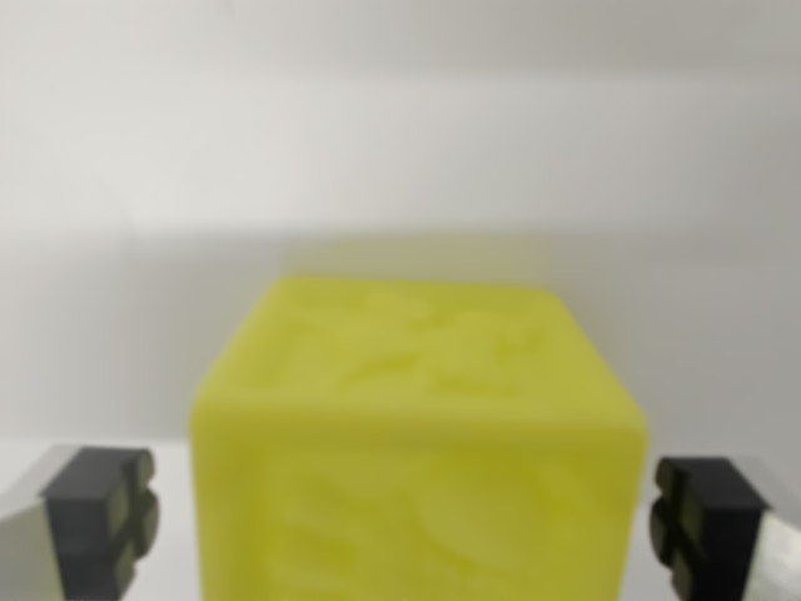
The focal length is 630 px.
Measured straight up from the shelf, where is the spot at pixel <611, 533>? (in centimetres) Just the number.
4.9
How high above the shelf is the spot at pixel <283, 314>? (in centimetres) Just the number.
1.9
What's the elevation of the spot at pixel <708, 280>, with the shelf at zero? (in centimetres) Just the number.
0.0
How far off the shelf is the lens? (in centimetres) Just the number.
11.9
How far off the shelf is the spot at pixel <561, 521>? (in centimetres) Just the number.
4.8
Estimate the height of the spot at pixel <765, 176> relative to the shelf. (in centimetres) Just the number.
0.0
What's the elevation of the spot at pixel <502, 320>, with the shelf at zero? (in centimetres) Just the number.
1.7
